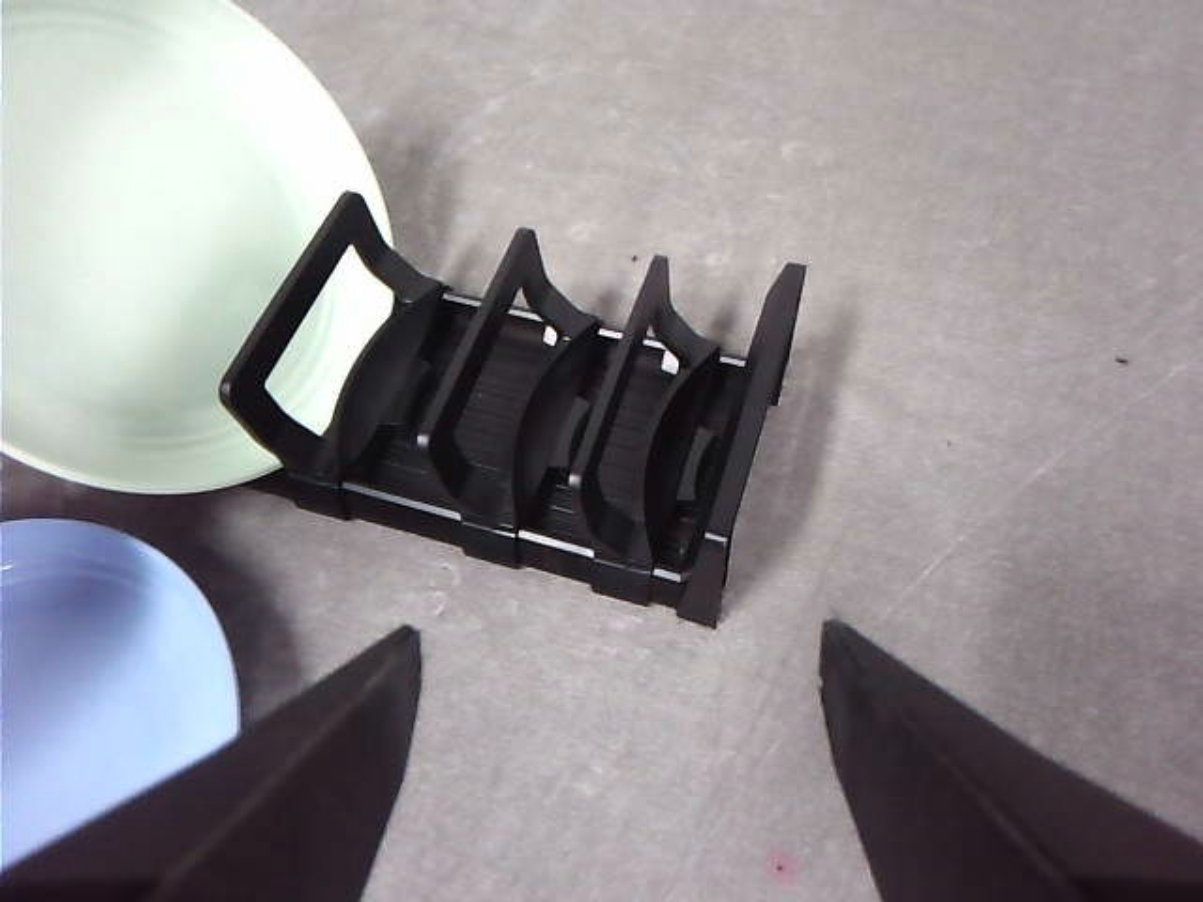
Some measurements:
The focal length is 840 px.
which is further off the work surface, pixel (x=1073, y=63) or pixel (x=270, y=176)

Pixel (x=270, y=176) is higher.

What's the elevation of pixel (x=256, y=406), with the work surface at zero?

It's 62 mm up.

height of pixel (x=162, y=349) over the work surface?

It's 57 mm up.

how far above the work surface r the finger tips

The drop is 197 mm.

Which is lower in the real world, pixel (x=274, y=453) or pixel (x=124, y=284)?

Pixel (x=274, y=453) is lower.

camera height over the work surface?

The camera is at 318 mm.

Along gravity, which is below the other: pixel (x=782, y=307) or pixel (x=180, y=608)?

It's pixel (x=180, y=608).

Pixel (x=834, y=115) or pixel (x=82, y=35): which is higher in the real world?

It's pixel (x=82, y=35).

